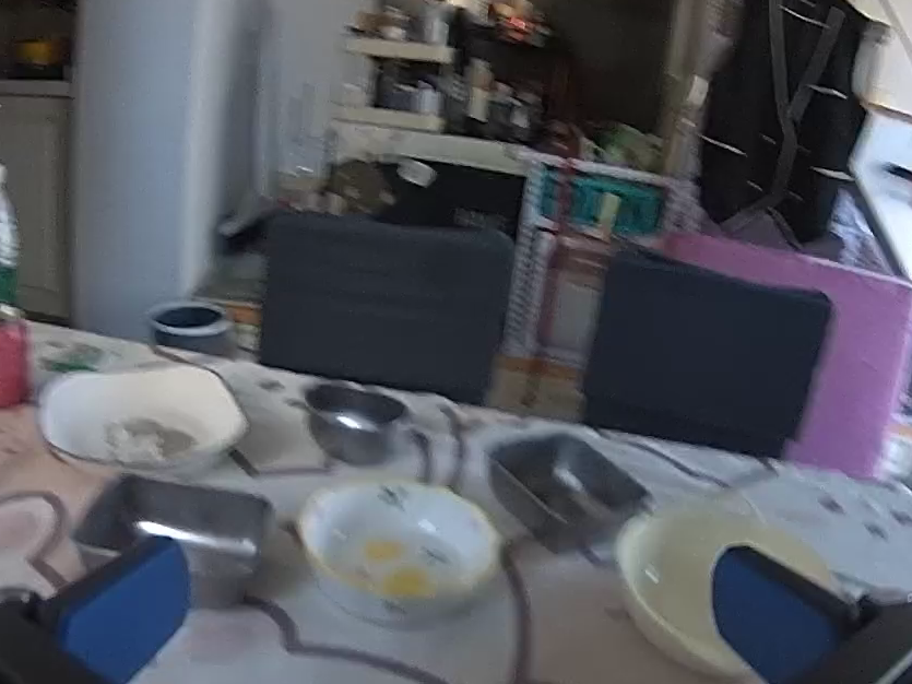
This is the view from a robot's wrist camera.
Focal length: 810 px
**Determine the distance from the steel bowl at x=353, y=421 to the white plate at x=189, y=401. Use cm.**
It comes to 17.0 cm.

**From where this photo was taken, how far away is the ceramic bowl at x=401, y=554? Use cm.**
Around 62.3 cm.

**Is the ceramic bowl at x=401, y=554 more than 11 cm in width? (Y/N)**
Y

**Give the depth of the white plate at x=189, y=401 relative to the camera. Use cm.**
About 79.8 cm.

